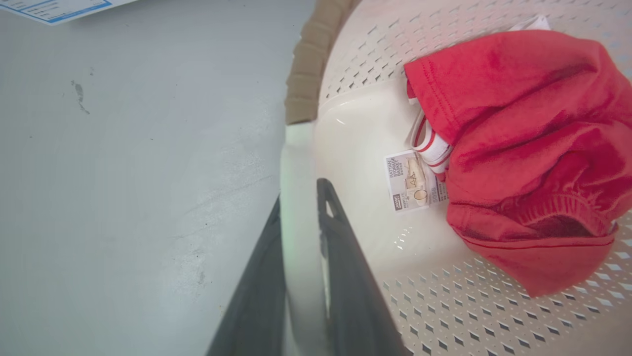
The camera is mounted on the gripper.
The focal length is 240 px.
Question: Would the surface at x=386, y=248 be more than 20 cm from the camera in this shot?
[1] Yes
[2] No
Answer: 1

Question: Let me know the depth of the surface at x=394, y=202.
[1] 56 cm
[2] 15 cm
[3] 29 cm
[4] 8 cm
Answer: 3

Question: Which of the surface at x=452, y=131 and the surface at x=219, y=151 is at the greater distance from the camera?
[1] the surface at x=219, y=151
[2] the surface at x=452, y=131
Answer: 1

